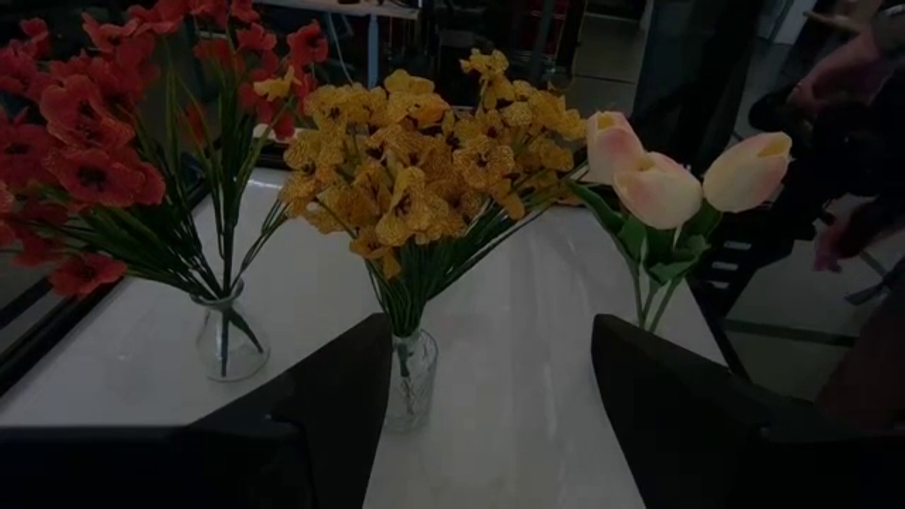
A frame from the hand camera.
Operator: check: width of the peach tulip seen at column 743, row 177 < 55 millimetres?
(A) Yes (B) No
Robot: A
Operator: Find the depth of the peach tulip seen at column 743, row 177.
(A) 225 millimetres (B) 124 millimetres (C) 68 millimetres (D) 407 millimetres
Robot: A
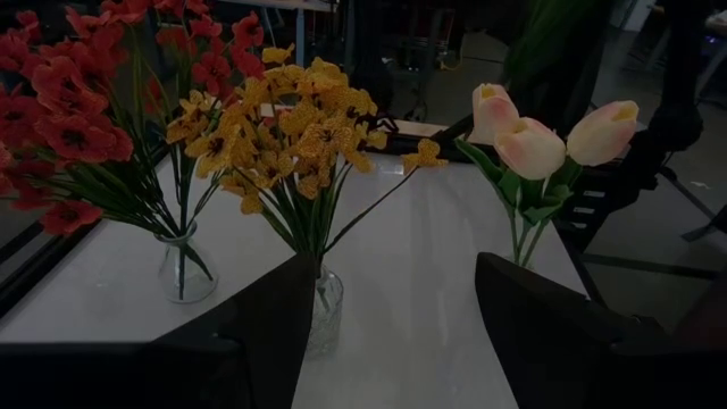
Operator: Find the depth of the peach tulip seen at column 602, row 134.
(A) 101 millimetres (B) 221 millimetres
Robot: B
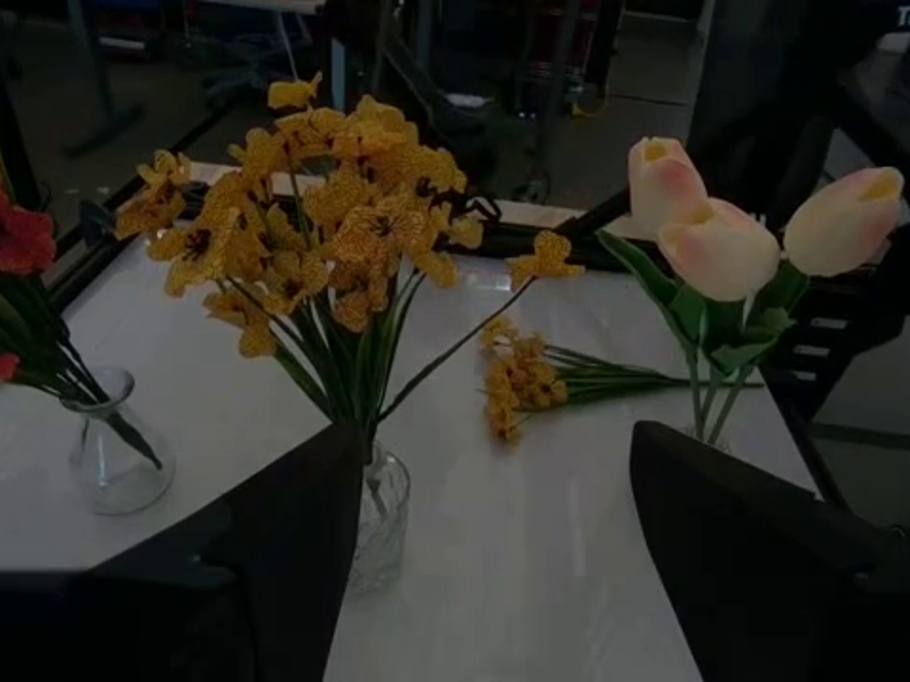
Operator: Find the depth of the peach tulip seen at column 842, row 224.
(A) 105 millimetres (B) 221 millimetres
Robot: B
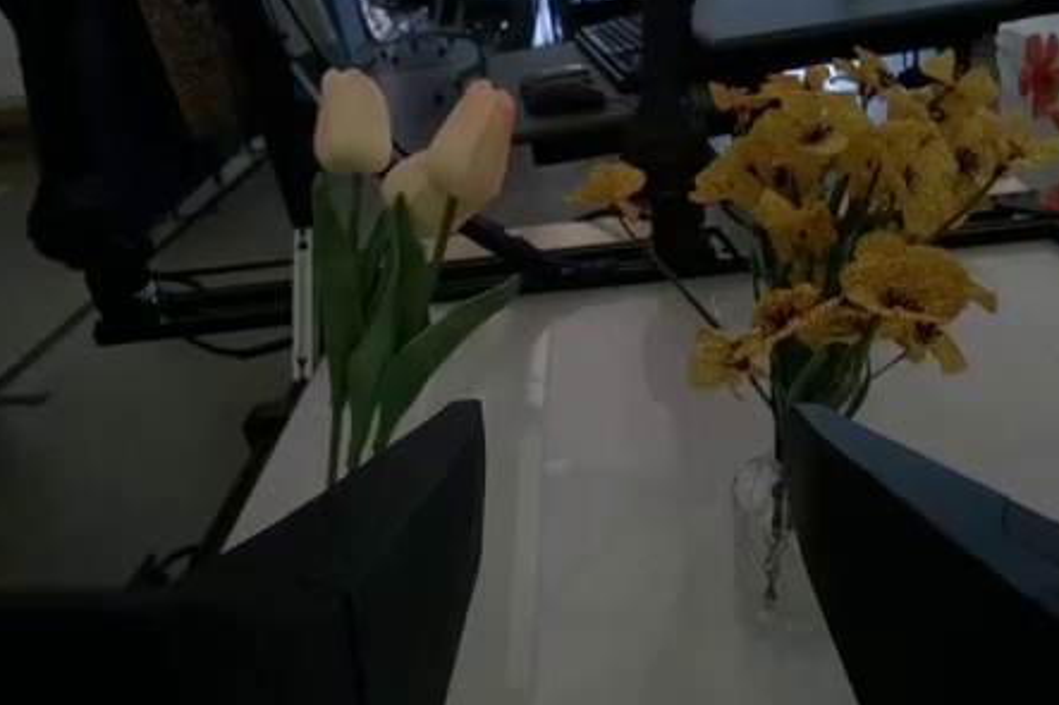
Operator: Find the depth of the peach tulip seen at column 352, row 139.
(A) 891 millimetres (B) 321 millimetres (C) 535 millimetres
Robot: B
